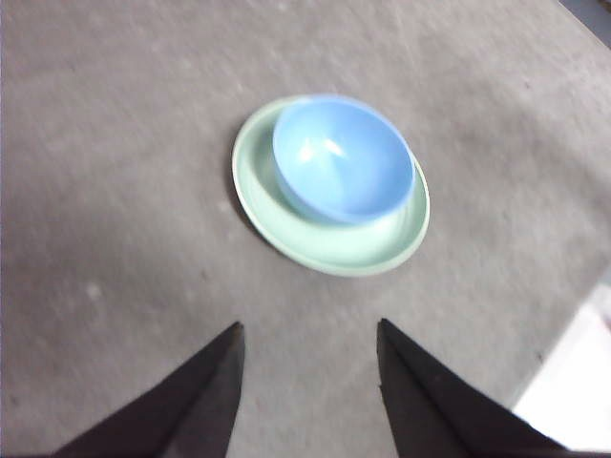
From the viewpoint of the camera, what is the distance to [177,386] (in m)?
0.086

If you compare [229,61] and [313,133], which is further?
[229,61]

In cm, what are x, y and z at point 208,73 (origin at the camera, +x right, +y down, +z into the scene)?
(-10.9, -16.3, 45.5)

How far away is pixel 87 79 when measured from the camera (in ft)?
1.326

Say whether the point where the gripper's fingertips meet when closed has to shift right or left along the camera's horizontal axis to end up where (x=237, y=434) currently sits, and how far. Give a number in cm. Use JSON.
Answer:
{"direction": "left", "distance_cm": 5.5}

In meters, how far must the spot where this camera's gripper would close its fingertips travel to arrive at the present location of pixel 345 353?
0.255

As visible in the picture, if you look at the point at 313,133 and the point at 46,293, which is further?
the point at 313,133

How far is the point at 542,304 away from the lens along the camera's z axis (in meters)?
0.460

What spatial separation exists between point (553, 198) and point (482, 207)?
11.6 centimetres

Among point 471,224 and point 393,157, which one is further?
point 471,224

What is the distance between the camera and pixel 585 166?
0.597 m

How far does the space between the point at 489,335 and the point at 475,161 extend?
21.6 centimetres

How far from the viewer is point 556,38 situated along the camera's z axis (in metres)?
0.739

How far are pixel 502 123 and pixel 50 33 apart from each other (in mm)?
533

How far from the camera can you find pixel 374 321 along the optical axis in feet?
1.274

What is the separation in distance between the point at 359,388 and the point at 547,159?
1.363 ft

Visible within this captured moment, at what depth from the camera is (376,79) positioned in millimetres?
539

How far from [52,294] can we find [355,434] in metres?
0.248

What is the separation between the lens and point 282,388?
0.335 meters

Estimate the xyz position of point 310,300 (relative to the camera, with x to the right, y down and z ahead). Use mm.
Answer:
(-2, 62, 377)

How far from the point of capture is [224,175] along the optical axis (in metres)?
0.407

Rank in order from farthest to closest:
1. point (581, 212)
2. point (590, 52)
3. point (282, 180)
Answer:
point (590, 52) → point (581, 212) → point (282, 180)

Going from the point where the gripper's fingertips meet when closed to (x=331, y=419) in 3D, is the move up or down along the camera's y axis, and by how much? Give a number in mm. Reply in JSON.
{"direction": "down", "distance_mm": 118}

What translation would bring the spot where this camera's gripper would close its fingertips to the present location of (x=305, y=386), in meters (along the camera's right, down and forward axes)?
(-0.007, 0.094, 0.219)

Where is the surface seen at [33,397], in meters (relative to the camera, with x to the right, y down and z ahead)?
(-0.181, 0.109, 0.282)

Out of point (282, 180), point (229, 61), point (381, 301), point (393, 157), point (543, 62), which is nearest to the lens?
point (282, 180)
